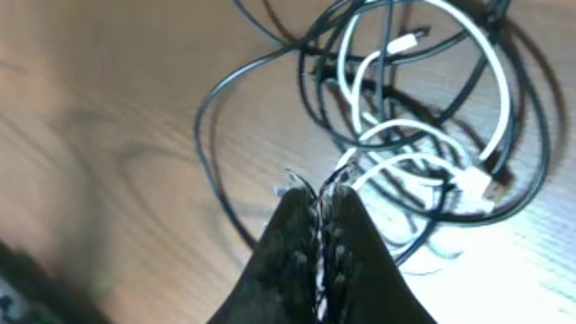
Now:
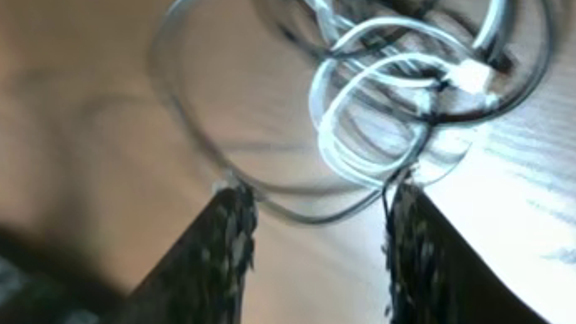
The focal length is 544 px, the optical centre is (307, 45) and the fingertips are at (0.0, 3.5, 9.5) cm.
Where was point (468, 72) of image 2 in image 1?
[472, 179]
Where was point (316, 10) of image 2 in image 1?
[351, 104]
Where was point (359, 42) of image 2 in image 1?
[382, 138]
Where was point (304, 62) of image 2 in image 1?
[330, 147]
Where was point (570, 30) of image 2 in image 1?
[563, 157]
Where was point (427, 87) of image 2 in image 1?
[435, 187]
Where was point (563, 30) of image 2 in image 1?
[557, 156]
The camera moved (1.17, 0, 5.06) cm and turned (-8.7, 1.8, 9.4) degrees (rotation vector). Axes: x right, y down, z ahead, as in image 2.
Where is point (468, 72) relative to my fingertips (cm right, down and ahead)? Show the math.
In image 1: (472, 179)
Lens distortion: small
Without the rotation = (472, 179) rotated by (8.7, -1.8, -9.4) degrees = (463, 67)
Parallax in x = 463 - 468 = -5 px, too small to triangulate
Estimated depth ≈ 27.0 cm
Right of the camera = (x - centre x) * depth / focal length = (468 - 307) * 27.0 / 544 = 8.0 cm
Down from the camera = (y - centre y) * depth / focal length = (72 - 45) * 27.0 / 544 = 1.3 cm
From the fingertips = (right, down, depth) - fingertips = (8.0, 1.3, 27.0) - (0.0, 3.5, 9.5) = (8.0, -2.2, 17.5) cm
Would closing now pinch that exact spot? no
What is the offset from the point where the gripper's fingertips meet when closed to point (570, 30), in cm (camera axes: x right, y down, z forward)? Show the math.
In image 1: (563, 157)
Lens distortion: small
Without the rotation = (563, 157) rotated by (8.7, -1.8, -9.4) degrees = (547, 32)
Parallax in x = 547 - 570 = -23 px
Pixels from centre = 547 - 307 = 240 px
Depth = (focal length * move right - pixels from centre * move ahead) / parallax = (544 * 1.17 - 240 * 5.06) / (-23) = (636.48 - 1214.4) / (-23) = -577.92 / (-23) = 25.1 cm
Right of the camera = (x - centre x) * depth / focal length = (570 - 307) * 25.1 / 544 = 12.1 cm
Down from the camera = (y - centre y) * depth / focal length = (30 - 45) * 25.1 / 544 = -0.7 cm
From the fingertips = (right, down, depth) - fingertips = (12.1, -0.7, 25.1) - (0.0, 3.5, 9.5) = (12.1, -4.2, 15.6) cm
Would closing now pinch that exact spot? no
